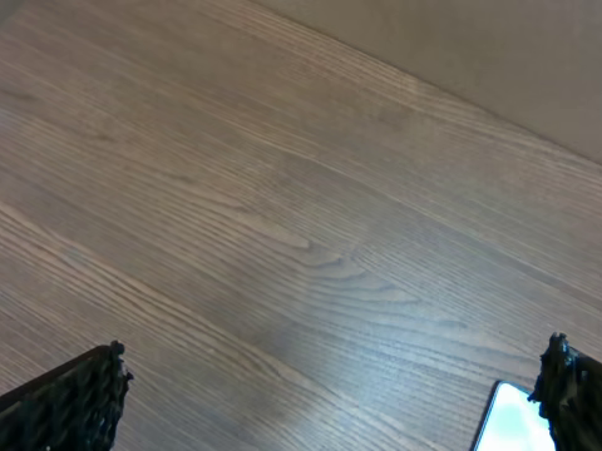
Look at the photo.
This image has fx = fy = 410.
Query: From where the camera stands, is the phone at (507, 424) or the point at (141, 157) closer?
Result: phone at (507, 424)
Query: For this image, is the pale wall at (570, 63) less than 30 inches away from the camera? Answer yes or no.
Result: yes
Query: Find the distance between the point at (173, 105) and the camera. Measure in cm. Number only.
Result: 49.3
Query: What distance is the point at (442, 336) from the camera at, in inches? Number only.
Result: 16.4
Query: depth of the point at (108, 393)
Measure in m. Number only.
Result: 0.095
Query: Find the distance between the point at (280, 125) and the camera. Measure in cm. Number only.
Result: 48.7
